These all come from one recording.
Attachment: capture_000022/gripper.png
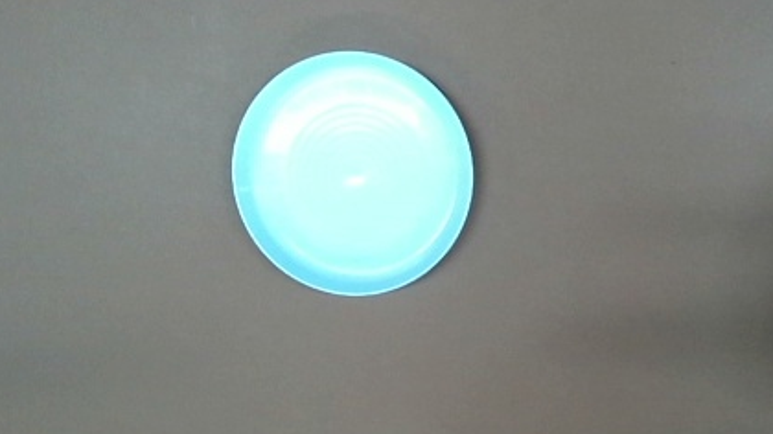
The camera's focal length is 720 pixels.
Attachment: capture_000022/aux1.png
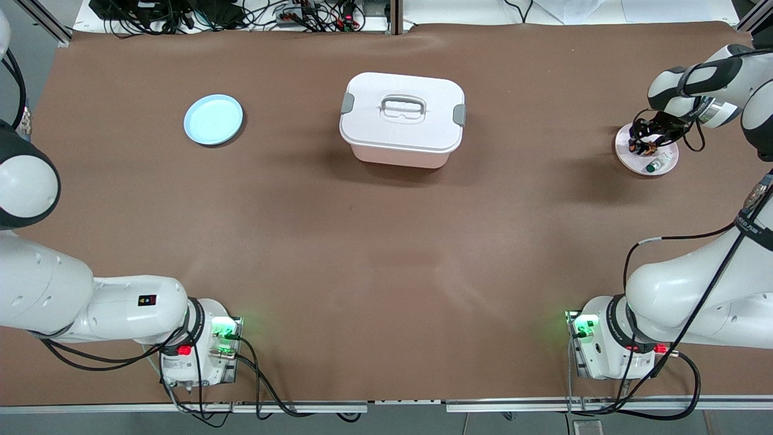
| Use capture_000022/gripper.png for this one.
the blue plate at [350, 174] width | 7.3 inches |
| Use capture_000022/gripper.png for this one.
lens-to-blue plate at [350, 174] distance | 21.8 inches |
